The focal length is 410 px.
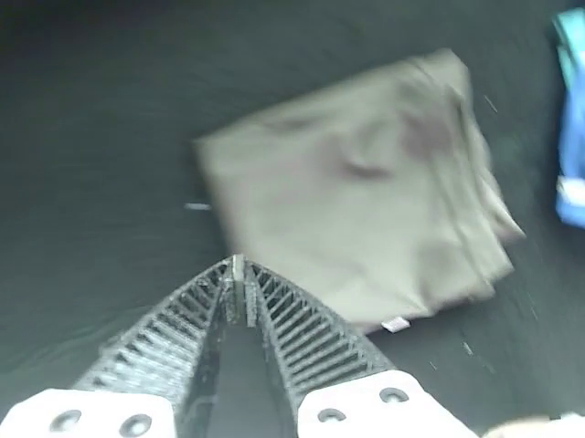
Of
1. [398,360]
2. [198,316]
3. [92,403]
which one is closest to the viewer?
[92,403]

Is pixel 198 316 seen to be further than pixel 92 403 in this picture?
Yes

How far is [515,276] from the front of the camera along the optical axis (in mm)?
280

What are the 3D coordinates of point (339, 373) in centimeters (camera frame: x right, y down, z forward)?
(1.2, 3.3, 8.7)

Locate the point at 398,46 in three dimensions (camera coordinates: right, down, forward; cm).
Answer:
(8.6, -12.3, 30.5)

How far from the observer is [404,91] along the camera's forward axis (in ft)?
0.987

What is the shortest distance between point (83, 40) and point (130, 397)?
1.074 feet

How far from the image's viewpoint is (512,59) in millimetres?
298

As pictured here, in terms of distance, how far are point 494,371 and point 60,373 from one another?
30.0 cm

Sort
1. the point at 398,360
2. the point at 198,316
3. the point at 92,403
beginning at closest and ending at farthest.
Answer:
the point at 92,403 → the point at 198,316 → the point at 398,360

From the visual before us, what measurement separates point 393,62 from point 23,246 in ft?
1.008

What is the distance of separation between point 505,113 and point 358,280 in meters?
0.157

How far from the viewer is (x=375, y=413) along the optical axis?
7.4cm

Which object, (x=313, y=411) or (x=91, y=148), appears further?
(x=91, y=148)

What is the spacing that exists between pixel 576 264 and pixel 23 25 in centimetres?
44.6

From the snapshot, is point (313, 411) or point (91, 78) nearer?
point (313, 411)

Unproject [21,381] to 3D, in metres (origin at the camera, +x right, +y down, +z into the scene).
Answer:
(-0.189, 0.122, 0.302)

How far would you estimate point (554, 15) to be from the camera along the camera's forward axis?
0.298m

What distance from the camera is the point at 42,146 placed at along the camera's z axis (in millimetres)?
320

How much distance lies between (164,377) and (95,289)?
249mm

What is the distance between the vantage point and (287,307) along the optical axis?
0.365ft

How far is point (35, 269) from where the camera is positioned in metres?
0.311

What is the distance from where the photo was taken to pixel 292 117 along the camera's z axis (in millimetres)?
304
